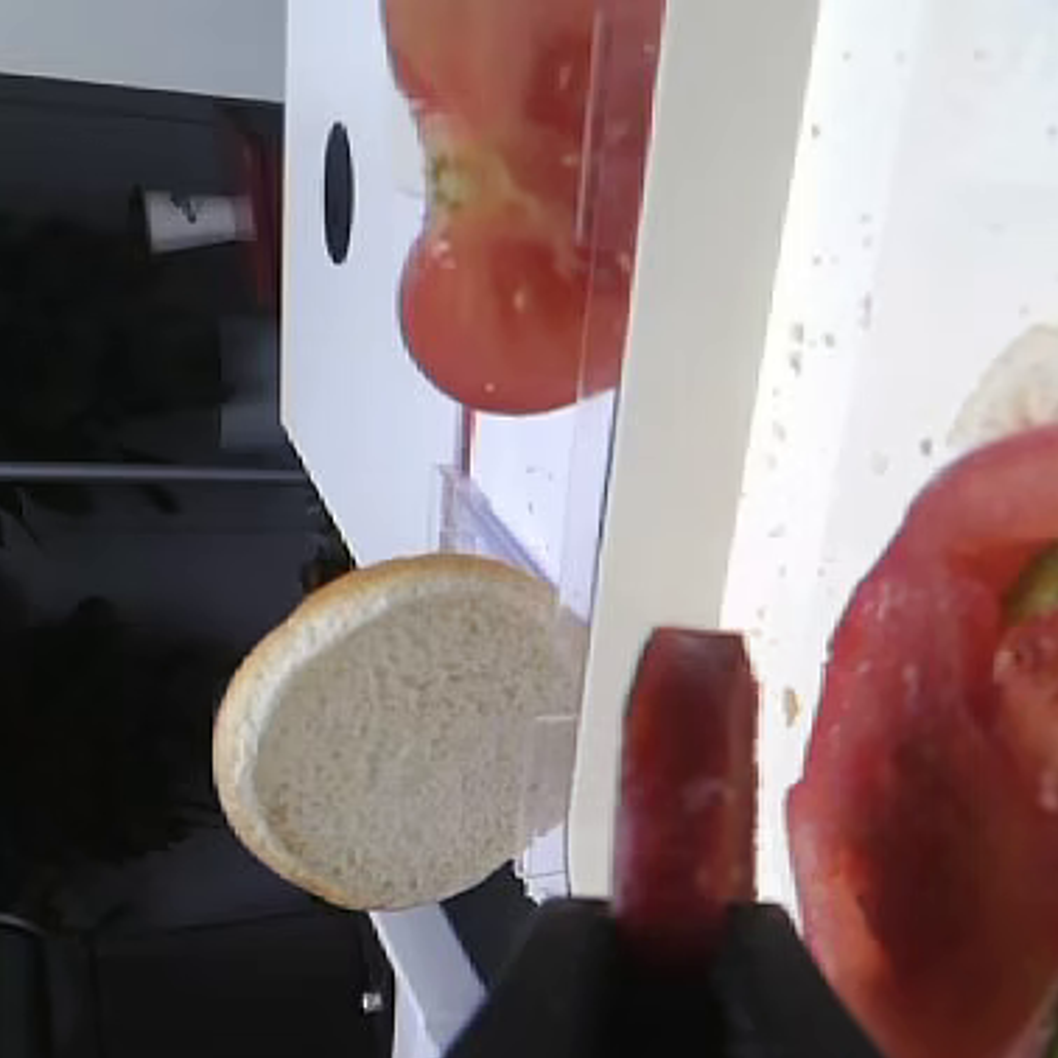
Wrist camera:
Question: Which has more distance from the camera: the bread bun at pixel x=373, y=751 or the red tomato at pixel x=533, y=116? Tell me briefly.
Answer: Looks like the bread bun.

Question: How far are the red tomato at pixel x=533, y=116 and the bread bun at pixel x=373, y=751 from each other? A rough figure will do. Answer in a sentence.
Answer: It comes to 0.14 m.

